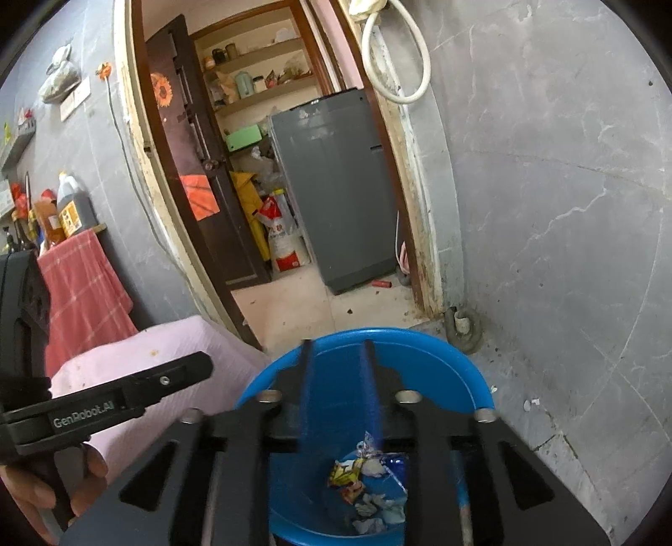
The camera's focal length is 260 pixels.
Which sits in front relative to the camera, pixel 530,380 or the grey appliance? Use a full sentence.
Checking pixel 530,380 against the grey appliance, the one with less depth is pixel 530,380.
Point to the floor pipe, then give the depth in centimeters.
462,332, 78.3 cm
